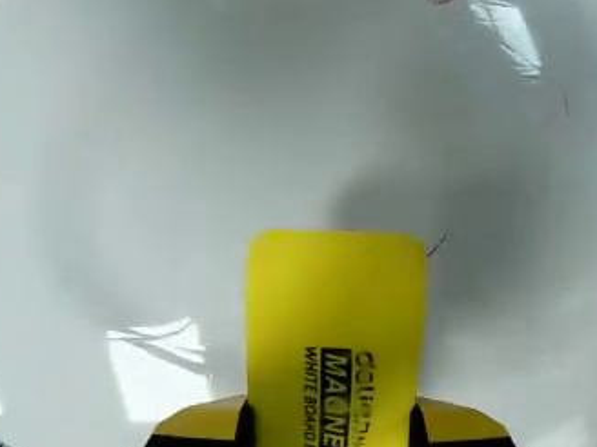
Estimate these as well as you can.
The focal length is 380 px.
<question>When you look at this photo, can you tell me which of the two, the yellow eraser at (337, 337) or the surface at (162, 102), is positioned farther away from the camera that took it?</question>
<answer>surface at (162, 102)</answer>
<question>Give an estimate of the distance between the yellow eraser at (337, 337) and the surface at (568, 375). (Unit: inches)</question>
<answer>7.2</answer>
<question>If you measured straight from the surface at (224, 88) to the surface at (102, 342) with a ruler, what would you get? (Unit: inches)</question>
<answer>6.0</answer>
<question>For this image, determine the depth of the surface at (568, 375). (Unit: inches)</question>
<answer>6.9</answer>
<question>Distance of the surface at (474, 322) from the lens? (Unit: inches)</question>
<answer>7.1</answer>
<question>What's the distance from my viewpoint to the surface at (503, 391)? (Unit: inches)</question>
<answer>6.9</answer>
<question>How far does the camera sit from the surface at (102, 342)? (Unit: inches)</question>
<answer>7.2</answer>
